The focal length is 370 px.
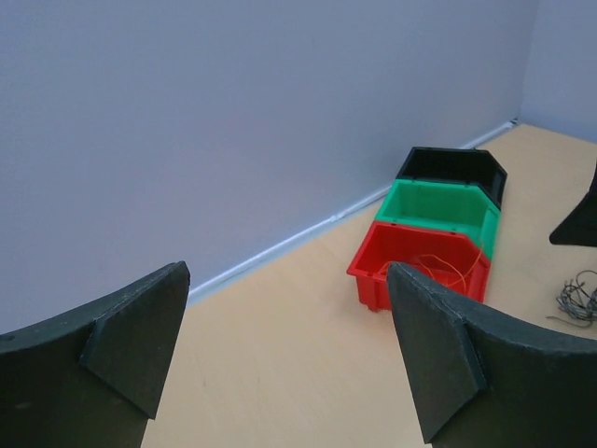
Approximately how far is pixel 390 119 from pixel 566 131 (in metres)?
0.438

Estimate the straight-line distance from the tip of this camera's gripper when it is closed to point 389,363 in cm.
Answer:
38.8

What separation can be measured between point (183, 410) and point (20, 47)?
1.564 ft

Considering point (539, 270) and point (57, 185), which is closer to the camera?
point (57, 185)

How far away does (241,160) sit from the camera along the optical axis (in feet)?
1.945

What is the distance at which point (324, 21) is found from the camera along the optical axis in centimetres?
54.9

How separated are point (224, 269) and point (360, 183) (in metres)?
0.321

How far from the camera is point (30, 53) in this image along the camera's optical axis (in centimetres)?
40.2

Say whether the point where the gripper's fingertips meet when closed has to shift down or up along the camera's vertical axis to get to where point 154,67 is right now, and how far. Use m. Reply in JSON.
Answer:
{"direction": "up", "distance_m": 0.225}

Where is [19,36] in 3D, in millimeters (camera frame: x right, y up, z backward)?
(-305, 208, -391)

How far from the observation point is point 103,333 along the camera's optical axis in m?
0.087

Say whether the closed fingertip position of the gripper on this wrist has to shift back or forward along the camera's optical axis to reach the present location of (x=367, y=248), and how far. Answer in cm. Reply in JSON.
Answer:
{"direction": "forward", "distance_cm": 40.2}

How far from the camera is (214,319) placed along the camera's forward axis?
0.600 meters

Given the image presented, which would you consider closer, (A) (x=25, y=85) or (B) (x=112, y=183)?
(A) (x=25, y=85)

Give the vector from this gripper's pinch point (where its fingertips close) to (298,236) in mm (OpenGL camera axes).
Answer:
(0, 2, -575)

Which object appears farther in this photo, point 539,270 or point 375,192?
point 375,192

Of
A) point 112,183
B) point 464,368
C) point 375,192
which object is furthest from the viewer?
point 375,192

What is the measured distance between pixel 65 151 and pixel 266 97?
0.941ft

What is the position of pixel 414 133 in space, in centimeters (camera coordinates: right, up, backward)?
(23.6, 19.8, -75.8)

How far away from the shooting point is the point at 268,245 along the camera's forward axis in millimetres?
707

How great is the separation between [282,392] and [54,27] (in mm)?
511

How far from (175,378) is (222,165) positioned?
1.076 feet

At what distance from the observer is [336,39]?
0.573 m

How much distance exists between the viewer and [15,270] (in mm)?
504

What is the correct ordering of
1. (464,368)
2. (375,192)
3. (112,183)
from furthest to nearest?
(375,192) > (112,183) > (464,368)

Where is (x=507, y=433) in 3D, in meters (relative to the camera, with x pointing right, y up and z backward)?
(0.040, -0.040, -0.070)

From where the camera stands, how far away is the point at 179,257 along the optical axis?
0.623m
